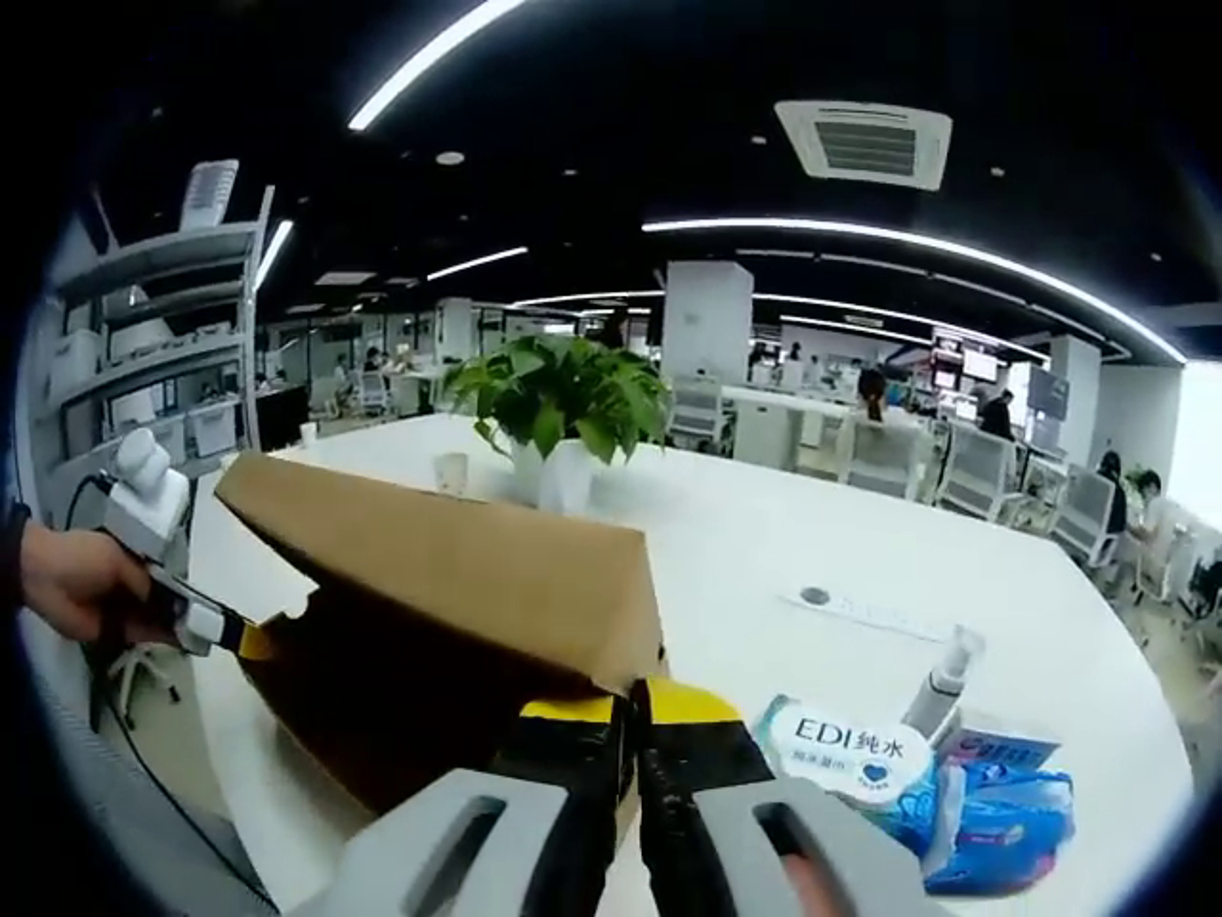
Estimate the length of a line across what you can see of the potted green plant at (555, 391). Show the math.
Real size ~ 23.4 cm
Edge pixels: (515, 341), (610, 459)
Size in the image = sqrt((610 - 515)**2 + (459 - 341)**2) = 151 px
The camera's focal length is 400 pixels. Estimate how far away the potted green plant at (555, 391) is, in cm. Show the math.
Depth = focal length * real size / size in the image = 400 * 23.4 / 151 = 62.0 cm
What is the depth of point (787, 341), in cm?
548.1
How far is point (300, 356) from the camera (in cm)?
400.2
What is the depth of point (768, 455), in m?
3.033
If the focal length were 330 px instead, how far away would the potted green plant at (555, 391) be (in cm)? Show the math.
Depth = focal length * real size / size in the image = 330 * 23.4 / 151 = 51.1 cm
